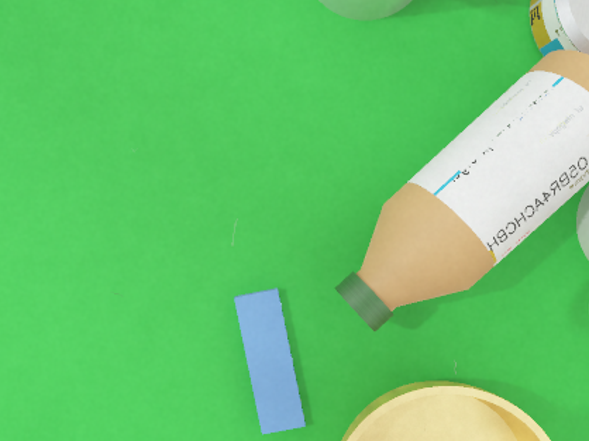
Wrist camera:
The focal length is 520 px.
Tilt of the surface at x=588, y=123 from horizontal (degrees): 5°
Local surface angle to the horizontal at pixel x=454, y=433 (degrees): 0°
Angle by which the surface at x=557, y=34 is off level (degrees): 89°
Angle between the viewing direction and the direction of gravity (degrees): 1°
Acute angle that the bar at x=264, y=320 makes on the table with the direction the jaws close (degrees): 78°
